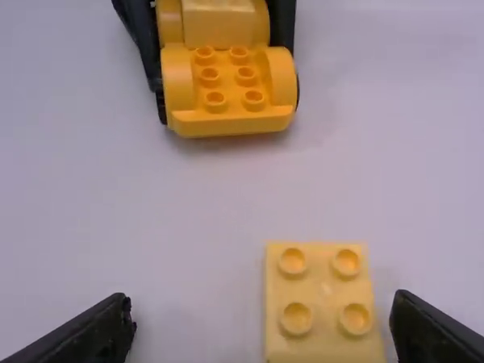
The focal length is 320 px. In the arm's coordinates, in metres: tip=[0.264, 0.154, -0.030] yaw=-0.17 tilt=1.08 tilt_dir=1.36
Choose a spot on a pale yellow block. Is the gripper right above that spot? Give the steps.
Pale yellow block: pixel (327, 312)
Spot straight below the gripper: (261, 310)
Offset right in the image ≈ 0.019 m
Offset up in the image ≈ -0.002 m
Image right, in the arm's axes = (cos(yaw), sin(yaw)) = (cos(-0.17), sin(-0.17)) = (0.986, -0.169)
Image up, in the arm's axes = (-sin(yaw), cos(yaw)) = (0.169, 0.986)
Move = offset right · image right + offset up · image up = 0.019 · (0.986, -0.169) + (-0.002) · (0.169, 0.986) = (0.018, -0.005) m
Target = tip + move = (0.264, 0.154) + (0.018, -0.005) = (0.282, 0.149) m
Length of the move = √(0.018² + (-0.005)²) = 0.019 m
Lined up (within 0.02 m)? 0.019 < 0.02, so yes
